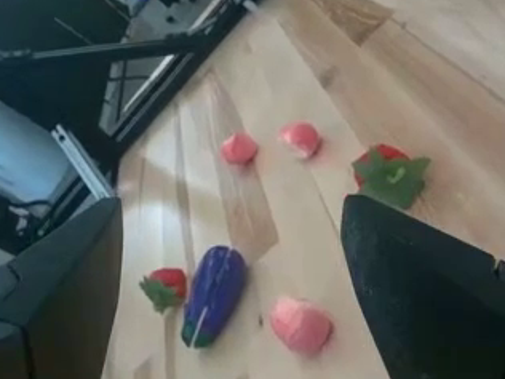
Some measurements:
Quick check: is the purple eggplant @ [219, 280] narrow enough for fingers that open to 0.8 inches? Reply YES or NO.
NO
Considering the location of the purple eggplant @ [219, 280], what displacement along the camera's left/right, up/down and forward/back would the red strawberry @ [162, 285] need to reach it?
Right: 1.7 inches / up: 0.9 inches / back: 2.4 inches
